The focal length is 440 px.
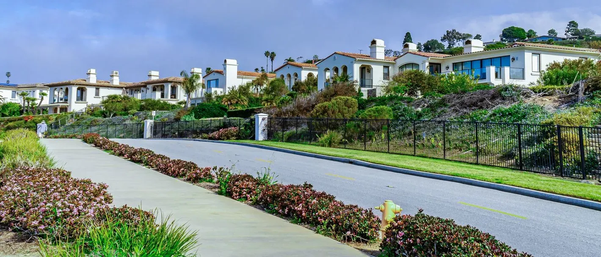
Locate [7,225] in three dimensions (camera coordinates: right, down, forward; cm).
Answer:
(-419, 139, 627)

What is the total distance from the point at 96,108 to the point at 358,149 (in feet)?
203

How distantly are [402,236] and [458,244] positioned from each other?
2.43 ft

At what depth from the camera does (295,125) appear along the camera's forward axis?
96.6ft

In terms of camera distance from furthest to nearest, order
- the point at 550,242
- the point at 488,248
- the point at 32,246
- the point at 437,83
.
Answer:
the point at 437,83 → the point at 550,242 → the point at 32,246 → the point at 488,248

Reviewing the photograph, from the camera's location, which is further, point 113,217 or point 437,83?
point 437,83

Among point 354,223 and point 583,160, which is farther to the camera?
point 583,160

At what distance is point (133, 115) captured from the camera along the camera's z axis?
63000 millimetres

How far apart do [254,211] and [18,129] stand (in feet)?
97.6

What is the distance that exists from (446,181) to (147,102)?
65040mm

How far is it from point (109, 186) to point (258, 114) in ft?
69.4

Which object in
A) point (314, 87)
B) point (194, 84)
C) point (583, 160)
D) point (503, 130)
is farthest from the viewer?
point (194, 84)

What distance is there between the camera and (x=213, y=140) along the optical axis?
1309 inches

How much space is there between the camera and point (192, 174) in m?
12.0

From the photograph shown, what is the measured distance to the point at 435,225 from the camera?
16.2 ft

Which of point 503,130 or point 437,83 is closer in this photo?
point 503,130

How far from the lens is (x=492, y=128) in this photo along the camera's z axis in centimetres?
1722

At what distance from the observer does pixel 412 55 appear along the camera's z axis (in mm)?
47281

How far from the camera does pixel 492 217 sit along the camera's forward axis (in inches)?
323

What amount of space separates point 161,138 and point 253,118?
1563 centimetres

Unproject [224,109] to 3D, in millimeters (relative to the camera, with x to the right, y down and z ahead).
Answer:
(-9191, -2330, 52969)

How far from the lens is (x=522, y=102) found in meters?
23.6

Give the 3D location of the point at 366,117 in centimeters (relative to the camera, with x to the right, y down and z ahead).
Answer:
(400, -65, 2647)
